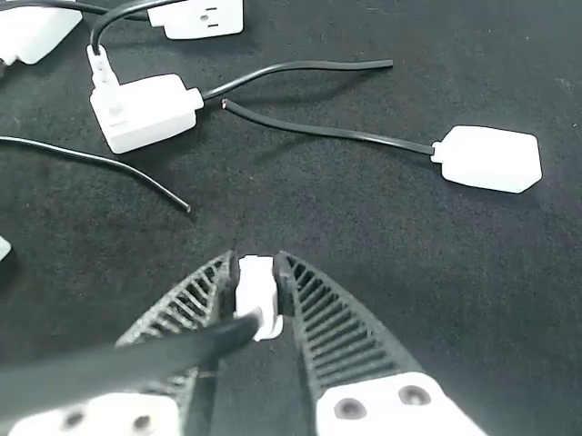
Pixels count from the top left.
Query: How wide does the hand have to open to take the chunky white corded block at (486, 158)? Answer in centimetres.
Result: About 3.2 cm
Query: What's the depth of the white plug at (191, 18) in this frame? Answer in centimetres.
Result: About 25.1 cm
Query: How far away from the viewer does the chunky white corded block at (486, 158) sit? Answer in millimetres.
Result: About 219 mm
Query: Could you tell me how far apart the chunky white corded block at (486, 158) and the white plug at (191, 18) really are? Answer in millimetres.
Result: About 188 mm
